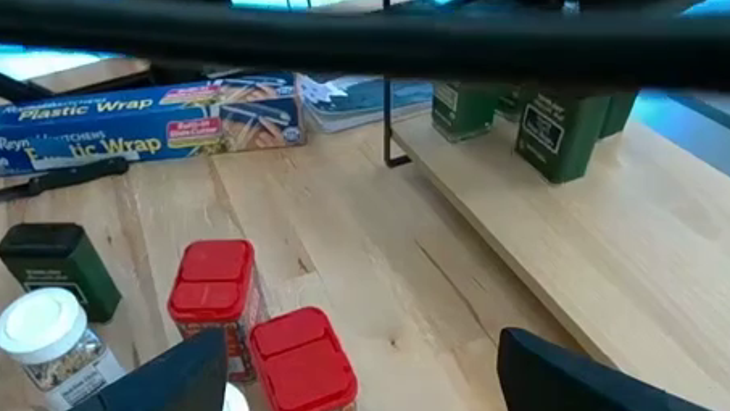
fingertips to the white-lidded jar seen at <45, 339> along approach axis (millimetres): 146
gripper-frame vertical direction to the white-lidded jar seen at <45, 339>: down
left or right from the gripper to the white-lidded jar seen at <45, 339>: left
